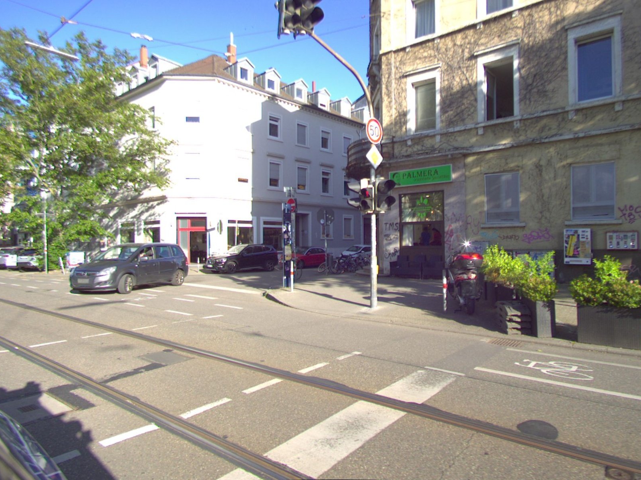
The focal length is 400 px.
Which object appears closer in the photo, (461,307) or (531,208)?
(461,307)

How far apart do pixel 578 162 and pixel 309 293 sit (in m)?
8.94

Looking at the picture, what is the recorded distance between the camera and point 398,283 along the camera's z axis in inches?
519

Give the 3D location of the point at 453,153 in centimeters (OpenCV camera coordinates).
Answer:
(465, -296, 1374)

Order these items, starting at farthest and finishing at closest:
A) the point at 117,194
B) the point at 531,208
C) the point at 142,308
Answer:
the point at 117,194, the point at 531,208, the point at 142,308

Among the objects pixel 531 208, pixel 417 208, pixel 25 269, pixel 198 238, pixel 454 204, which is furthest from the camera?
pixel 198 238

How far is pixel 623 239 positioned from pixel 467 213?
4.53m

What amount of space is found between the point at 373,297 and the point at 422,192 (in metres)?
6.42

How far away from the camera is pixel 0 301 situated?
11922mm

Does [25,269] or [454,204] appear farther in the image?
[25,269]

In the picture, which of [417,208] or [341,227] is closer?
[417,208]

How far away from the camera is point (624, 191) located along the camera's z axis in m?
10.9

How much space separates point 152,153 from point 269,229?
11493 mm

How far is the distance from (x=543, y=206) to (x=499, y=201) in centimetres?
136

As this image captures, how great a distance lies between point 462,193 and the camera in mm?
13695

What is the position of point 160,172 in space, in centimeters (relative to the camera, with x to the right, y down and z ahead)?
(-1052, -434, 2683)

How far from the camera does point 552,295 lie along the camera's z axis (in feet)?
21.0

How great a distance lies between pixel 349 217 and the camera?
35.2 m

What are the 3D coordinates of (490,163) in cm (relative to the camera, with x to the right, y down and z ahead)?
(573, -249, 1316)

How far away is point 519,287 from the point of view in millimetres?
7533

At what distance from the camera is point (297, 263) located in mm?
26217

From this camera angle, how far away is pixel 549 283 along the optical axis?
21.2ft

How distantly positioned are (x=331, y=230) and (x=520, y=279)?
2625 centimetres
